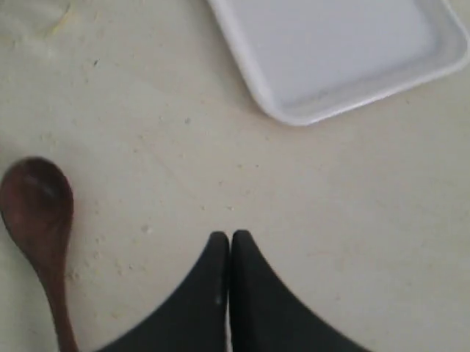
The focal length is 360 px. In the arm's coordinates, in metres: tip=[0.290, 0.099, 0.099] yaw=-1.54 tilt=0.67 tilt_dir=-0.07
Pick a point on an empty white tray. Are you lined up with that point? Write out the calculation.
Empty white tray: at (338, 51)
Going straight down, the gripper lands at: (213, 266)
Offset right in the image ~ 0.097 m
Offset up in the image ~ 0.170 m
Image right, in the arm's axes = (cos(yaw), sin(yaw)) = (cos(-1.54), sin(-1.54)) = (0.031, -1.000)
Image up, in the arm's axes = (-sin(yaw), cos(yaw)) = (1.000, 0.031)
Move = offset right * image right + offset up * image up = 0.097 * (0.031, -1.000) + 0.170 * (1.000, 0.031) = (0.173, -0.092) m
Target = tip + move = (0.290, 0.099) + (0.173, -0.092) = (0.463, 0.007) m
Length of the move = sqrt(0.173**2 + (-0.092)**2) = 0.196 m
Lined up (within 0.02 m)? 0.196 >= 0.02, so no
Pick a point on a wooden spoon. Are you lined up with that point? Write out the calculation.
Wooden spoon: at (39, 213)
Going straight down, the gripper lands at: (213, 266)
Offset right in the image ~ -0.102 m
Offset up in the image ~ 0.028 m
Image right, in the arm's axes = (cos(yaw), sin(yaw)) = (cos(-1.54), sin(-1.54)) = (0.031, -1.000)
Image up, in the arm's axes = (-sin(yaw), cos(yaw)) = (1.000, 0.031)
Move = offset right * image right + offset up * image up = -0.102 * (0.031, -1.000) + 0.028 * (1.000, 0.031) = (0.025, 0.103) m
Target = tip + move = (0.290, 0.099) + (0.025, 0.103) = (0.315, 0.202) m
Length of the move = sqrt(0.025**2 + 0.103**2) = 0.106 m
Lined up (within 0.02 m)? 0.106 >= 0.02, so no
